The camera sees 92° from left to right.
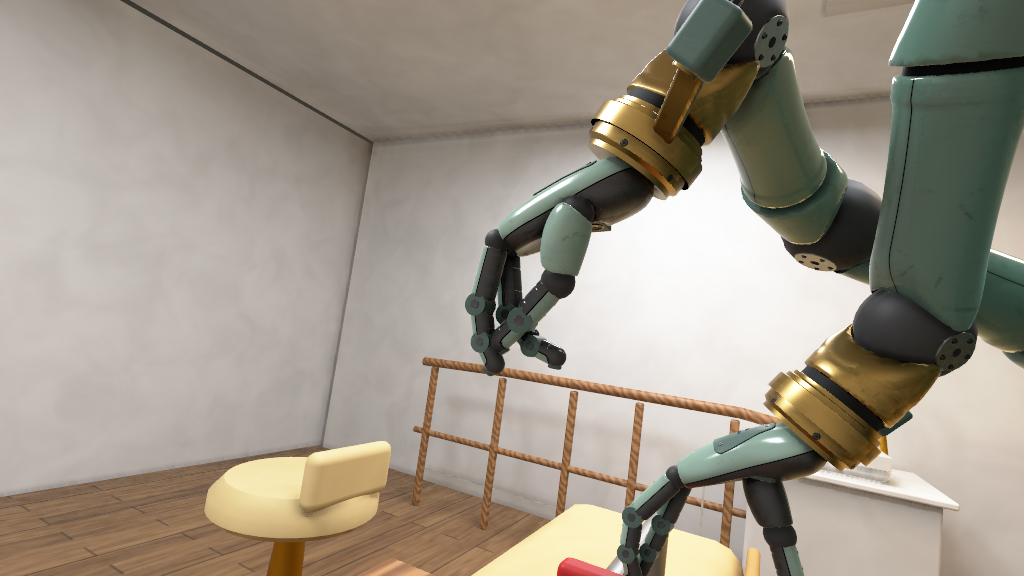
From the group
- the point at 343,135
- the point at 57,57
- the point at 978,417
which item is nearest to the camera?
the point at 978,417

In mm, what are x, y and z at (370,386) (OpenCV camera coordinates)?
(-1267, 882, 4425)

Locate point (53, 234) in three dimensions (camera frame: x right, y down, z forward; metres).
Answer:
(-2.621, -0.306, 2.826)

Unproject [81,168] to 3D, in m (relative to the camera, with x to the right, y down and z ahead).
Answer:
(-2.541, -0.705, 2.917)

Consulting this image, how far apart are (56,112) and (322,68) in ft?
5.05

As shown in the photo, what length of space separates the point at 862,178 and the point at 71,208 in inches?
183.76

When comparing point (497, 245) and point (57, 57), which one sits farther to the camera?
point (57, 57)

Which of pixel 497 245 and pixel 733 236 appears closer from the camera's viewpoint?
pixel 497 245

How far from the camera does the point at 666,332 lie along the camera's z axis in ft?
10.92

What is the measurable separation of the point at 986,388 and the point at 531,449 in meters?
2.64

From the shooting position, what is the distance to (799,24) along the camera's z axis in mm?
2449

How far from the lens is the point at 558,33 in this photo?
277.6 cm

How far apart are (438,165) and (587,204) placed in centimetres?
437.6

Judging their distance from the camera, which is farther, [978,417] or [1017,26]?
[978,417]

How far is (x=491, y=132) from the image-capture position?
4.23m

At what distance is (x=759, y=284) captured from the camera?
3.11 metres

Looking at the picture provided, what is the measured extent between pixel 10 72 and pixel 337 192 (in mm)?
2252

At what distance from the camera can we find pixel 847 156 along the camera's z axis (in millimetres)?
2998

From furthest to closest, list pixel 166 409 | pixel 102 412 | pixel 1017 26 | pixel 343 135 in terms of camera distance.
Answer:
pixel 343 135 > pixel 166 409 > pixel 102 412 > pixel 1017 26

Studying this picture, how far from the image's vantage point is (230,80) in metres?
3.65

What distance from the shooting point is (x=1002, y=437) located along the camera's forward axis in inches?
98.53

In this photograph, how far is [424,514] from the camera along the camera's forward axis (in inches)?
128.79

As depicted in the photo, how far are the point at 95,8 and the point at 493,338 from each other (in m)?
3.98
